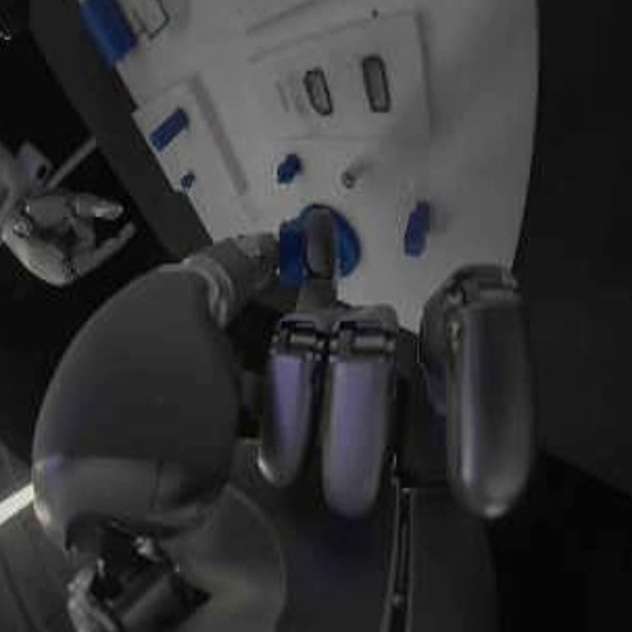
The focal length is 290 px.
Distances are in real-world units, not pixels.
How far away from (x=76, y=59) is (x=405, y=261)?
498 mm

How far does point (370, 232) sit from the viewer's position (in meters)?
0.210

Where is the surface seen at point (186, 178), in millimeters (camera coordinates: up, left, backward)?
(116, 133, -264)

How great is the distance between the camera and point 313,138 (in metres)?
0.168

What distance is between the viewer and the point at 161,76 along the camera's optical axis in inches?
7.83

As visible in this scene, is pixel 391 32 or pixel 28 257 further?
pixel 28 257

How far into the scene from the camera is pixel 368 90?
0.417 ft

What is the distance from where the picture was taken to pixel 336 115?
0.148 metres

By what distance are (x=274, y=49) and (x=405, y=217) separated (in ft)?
0.390

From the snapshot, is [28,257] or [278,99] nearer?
[278,99]

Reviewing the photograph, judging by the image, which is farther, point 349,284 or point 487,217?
point 349,284

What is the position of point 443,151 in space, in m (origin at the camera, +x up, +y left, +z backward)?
(0.067, -0.071, -0.137)

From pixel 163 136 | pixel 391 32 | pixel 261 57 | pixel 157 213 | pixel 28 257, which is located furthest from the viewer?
pixel 157 213

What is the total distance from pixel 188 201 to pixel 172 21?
0.758 feet

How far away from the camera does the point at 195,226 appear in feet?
1.286

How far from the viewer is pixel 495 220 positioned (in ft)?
0.476

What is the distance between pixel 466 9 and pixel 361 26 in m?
0.049

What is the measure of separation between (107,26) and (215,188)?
16.6cm

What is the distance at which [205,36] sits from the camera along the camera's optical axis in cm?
15.2

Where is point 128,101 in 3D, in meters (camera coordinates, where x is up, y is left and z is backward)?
(0.217, 0.227, -0.263)

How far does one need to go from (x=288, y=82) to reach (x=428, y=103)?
0.080m

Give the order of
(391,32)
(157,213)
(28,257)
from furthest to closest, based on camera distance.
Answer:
(157,213) > (28,257) > (391,32)

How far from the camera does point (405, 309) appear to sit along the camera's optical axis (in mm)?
245
